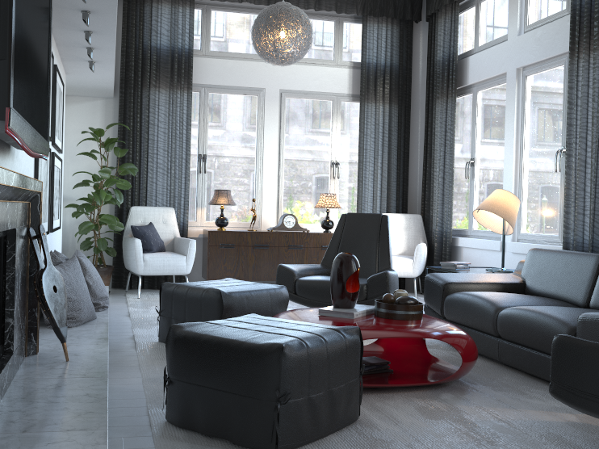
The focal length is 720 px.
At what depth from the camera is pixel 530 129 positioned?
6038 mm

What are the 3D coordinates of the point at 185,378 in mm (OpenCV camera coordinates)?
(-418, 562, 2603)

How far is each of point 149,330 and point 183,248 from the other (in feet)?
6.47

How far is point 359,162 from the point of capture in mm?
7567

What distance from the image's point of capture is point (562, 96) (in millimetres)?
5635

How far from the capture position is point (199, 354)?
2.57m

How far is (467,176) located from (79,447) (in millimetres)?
5510

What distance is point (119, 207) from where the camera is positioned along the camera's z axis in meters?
6.58

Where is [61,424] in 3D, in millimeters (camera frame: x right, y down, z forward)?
(-721, 606, 2148)

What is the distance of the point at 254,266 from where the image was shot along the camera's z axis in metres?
6.94

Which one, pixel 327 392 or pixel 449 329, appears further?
pixel 449 329

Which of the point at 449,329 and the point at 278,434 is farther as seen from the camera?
the point at 449,329

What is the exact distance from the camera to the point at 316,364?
2.53 meters

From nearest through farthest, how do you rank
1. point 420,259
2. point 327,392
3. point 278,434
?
1. point 278,434
2. point 327,392
3. point 420,259

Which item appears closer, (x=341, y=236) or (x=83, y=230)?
(x=341, y=236)

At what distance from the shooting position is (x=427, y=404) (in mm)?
3083

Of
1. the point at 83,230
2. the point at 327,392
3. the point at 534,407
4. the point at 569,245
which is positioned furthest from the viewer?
the point at 83,230

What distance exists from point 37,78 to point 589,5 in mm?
4076

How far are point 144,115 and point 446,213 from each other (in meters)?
3.13

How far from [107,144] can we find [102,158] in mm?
647

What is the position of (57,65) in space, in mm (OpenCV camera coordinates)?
(-1681, -1103, 4905)

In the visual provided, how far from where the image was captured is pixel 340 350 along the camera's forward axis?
266cm

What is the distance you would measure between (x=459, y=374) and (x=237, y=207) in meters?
4.40
